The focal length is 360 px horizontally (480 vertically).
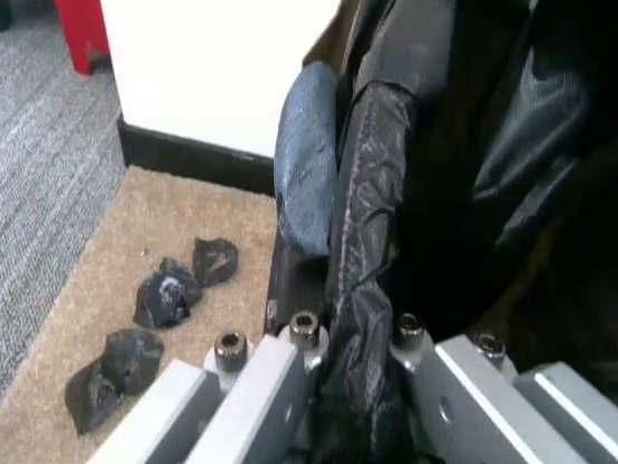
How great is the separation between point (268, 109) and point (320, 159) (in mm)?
389

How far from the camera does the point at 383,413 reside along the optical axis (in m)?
0.087

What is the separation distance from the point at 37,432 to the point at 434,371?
41.7cm

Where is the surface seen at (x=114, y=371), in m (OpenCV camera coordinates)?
(-0.211, 0.114, 0.388)

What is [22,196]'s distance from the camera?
1.655 ft

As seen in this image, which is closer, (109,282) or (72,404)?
(72,404)

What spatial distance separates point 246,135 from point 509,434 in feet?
1.595

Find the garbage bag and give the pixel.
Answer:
(377, 223)

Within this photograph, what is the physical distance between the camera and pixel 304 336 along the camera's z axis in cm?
9.2

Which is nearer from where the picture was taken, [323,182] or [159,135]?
[323,182]

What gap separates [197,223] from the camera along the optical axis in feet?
1.696

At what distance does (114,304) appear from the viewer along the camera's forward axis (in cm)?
43.6

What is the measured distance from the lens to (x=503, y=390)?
0.072m

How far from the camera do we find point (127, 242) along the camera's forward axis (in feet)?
1.590

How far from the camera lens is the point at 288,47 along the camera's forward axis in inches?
17.26

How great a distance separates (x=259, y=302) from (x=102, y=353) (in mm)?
183

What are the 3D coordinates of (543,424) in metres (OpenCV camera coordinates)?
(0.042, 0.026, 0.066)

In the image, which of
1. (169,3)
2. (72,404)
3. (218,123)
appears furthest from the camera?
(218,123)
